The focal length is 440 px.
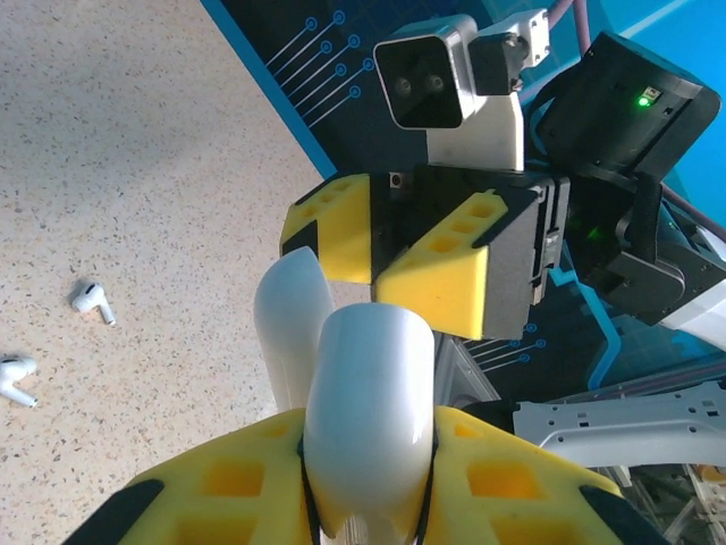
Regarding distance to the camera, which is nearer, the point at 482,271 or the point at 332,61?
the point at 482,271

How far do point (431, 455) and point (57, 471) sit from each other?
29.2 cm

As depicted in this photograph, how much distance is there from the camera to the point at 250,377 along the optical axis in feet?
1.33

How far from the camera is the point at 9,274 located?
0.941 ft

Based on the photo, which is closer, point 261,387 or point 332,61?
point 261,387

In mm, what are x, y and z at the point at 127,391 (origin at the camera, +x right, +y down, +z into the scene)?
(-169, 86, 316)

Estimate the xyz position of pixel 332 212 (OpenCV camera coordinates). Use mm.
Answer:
(-14, -27, 203)

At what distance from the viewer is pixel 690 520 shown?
2.85m

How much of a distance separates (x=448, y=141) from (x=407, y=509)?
0.601ft

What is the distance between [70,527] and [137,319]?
142 millimetres

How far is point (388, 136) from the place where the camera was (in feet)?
2.20

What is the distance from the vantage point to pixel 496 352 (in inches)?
31.35

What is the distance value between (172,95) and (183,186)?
11.6 centimetres

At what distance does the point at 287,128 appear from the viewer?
25.03 inches

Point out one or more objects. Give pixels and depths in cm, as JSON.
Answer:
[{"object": "charging case", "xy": [369, 420], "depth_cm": 6.3}]

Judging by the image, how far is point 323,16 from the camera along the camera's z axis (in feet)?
2.02

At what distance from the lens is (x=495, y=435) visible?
73 mm

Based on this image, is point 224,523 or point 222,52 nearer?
point 224,523
